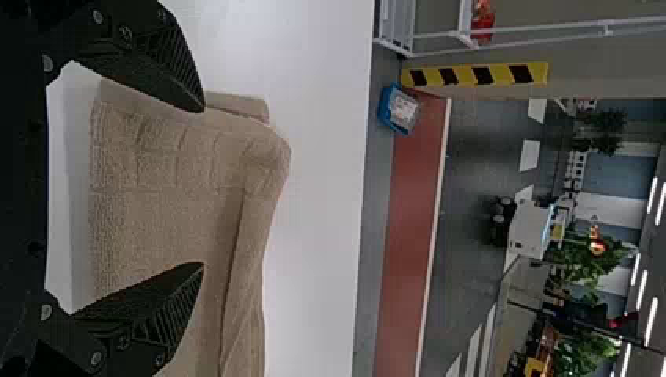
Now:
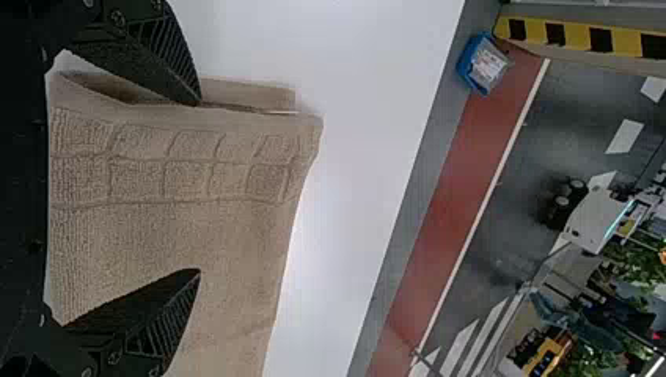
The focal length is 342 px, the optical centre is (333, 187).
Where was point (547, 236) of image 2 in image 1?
[497, 255]
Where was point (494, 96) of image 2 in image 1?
[414, 135]
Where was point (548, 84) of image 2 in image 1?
[456, 119]
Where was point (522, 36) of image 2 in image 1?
[423, 82]
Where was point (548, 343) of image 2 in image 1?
[531, 362]
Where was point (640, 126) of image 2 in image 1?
[537, 144]
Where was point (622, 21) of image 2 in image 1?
[492, 59]
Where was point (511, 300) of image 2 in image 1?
[485, 326]
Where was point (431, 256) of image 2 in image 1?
[399, 296]
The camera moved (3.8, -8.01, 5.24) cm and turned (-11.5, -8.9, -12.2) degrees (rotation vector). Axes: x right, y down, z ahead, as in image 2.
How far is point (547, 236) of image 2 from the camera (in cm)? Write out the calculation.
In image 1: (497, 255)
Lens distortion: small
Without the rotation = (497, 255) rotated by (11.5, 8.9, 12.2) degrees = (549, 229)
Disparity in y = 229 - 236 = -7 px, too small to triangulate
Depth ≈ 509.9 cm
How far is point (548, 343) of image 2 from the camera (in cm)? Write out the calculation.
In image 1: (531, 362)
Lens distortion: small
Without the rotation = (531, 362) rotated by (11.5, 8.9, 12.2) degrees = (549, 337)
Disparity in y = 337 - 343 = -6 px, too small to triangulate
Depth ≈ 746.0 cm
